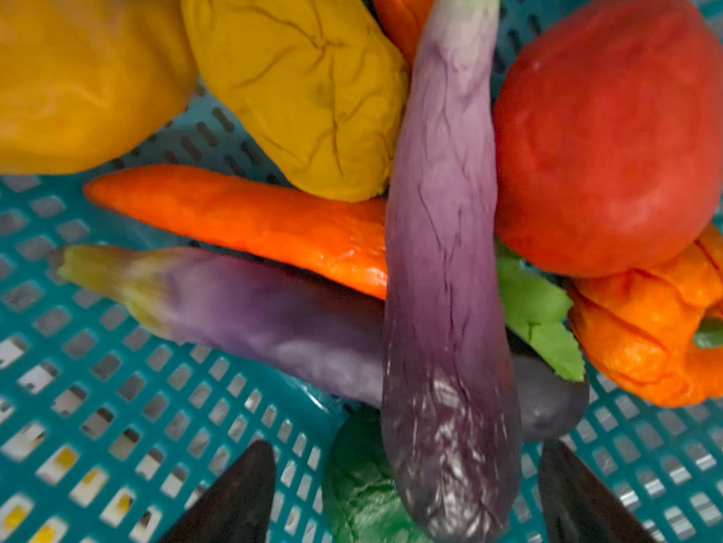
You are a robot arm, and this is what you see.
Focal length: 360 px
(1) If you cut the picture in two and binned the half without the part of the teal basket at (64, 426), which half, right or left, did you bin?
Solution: Right.
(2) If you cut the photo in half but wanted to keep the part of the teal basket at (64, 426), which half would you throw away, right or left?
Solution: Right.
